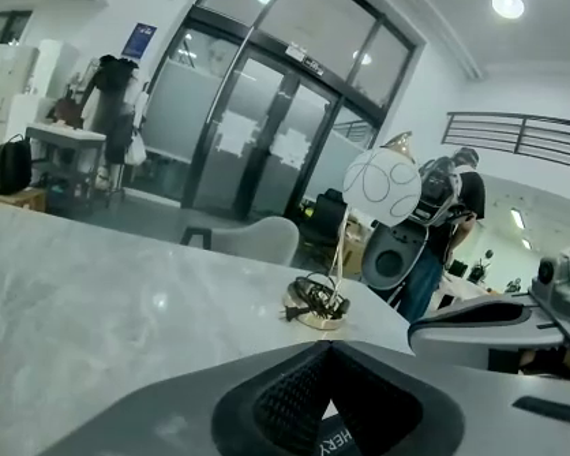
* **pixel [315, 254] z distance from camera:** 293 cm
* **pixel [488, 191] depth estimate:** 269 cm
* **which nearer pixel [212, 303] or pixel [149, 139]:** pixel [212, 303]
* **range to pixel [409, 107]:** 287 cm
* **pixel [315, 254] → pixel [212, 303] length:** 265 cm
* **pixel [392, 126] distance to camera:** 293 cm
